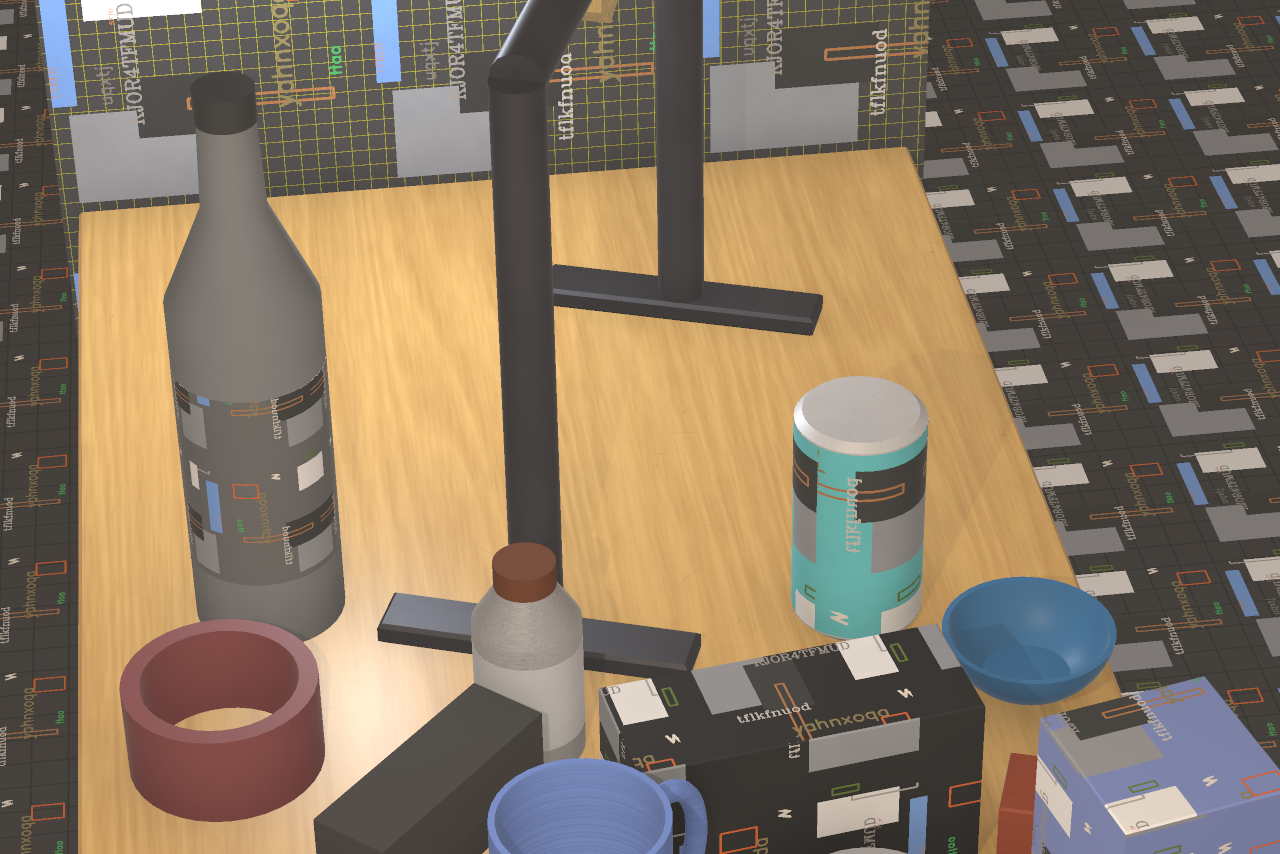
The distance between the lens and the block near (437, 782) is 1.59 m.
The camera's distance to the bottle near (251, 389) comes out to 1.66 m.
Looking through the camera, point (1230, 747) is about 1.38 m away.
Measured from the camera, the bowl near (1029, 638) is 1.74 m away.
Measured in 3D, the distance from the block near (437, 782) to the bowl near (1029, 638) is 0.33 m.
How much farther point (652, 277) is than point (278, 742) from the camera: 0.38 m.
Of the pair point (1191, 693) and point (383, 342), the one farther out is point (383, 342).
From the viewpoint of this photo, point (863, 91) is 2.13 m away.
